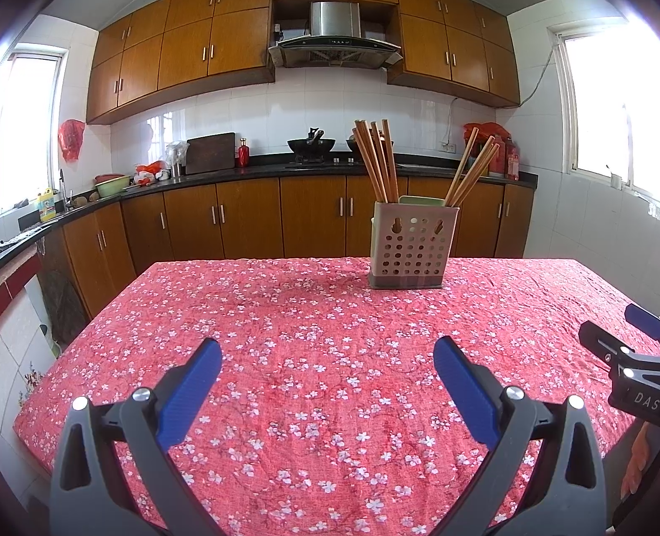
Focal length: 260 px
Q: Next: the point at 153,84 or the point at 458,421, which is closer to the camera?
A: the point at 458,421
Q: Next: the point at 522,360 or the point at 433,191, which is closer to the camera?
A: the point at 522,360
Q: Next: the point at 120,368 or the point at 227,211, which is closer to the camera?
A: the point at 120,368
